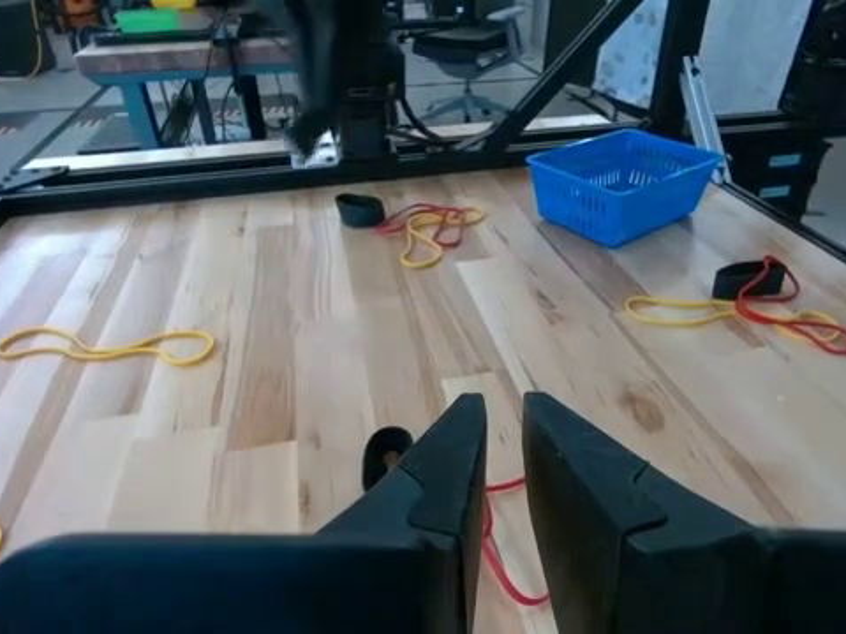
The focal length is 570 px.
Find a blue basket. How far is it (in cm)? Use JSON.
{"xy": [638, 194], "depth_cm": 47.1}
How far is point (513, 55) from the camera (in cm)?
320.3
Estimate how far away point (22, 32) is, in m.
4.316
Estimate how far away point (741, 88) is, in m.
2.604
